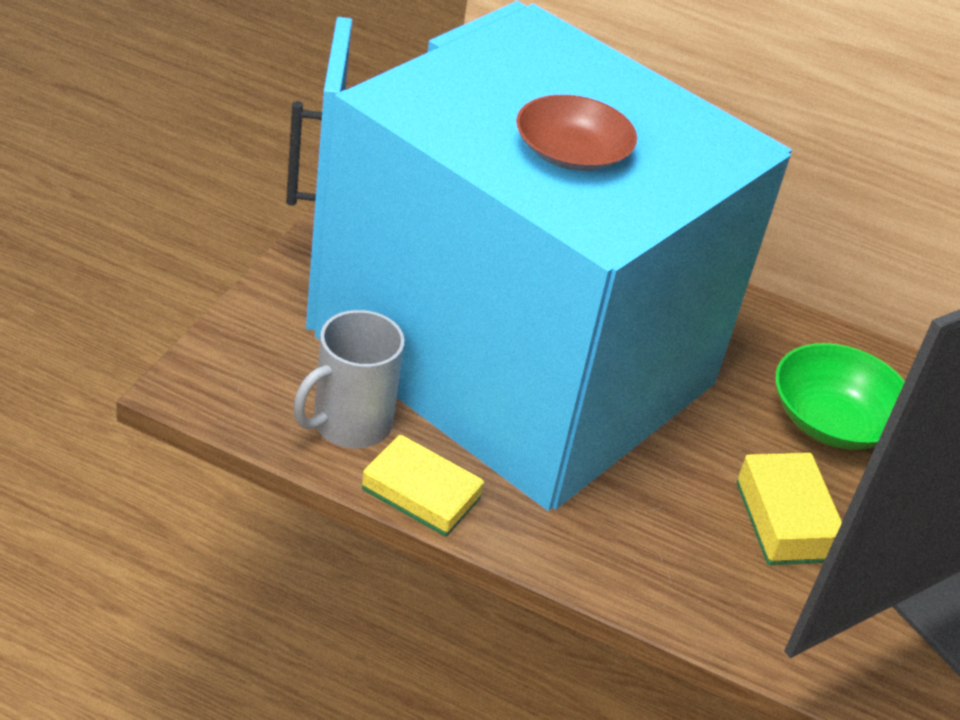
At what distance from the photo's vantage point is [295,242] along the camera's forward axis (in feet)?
5.367

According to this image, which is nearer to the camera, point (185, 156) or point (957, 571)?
point (957, 571)

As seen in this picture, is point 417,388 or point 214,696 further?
point 214,696

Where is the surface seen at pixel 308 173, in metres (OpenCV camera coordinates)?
(-0.315, -0.342, 2.776)

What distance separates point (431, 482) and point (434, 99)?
1.130 feet

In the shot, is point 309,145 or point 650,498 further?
point 309,145

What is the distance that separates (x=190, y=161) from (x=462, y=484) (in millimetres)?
1548

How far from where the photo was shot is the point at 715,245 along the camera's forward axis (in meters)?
1.345

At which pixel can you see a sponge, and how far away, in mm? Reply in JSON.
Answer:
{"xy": [788, 507], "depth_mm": 1387}

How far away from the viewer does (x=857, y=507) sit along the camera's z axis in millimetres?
1093

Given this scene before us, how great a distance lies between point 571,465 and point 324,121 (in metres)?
0.382

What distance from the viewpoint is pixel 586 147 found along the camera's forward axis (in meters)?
1.323

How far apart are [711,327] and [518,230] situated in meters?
0.288

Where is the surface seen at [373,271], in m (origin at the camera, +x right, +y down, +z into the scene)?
(-0.100, -0.083, 1.415)

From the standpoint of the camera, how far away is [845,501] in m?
1.460

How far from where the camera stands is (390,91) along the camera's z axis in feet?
4.440

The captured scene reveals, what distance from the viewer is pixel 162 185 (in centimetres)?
269.1

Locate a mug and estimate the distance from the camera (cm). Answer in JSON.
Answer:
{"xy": [354, 388], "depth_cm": 137.1}

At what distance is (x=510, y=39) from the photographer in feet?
4.750
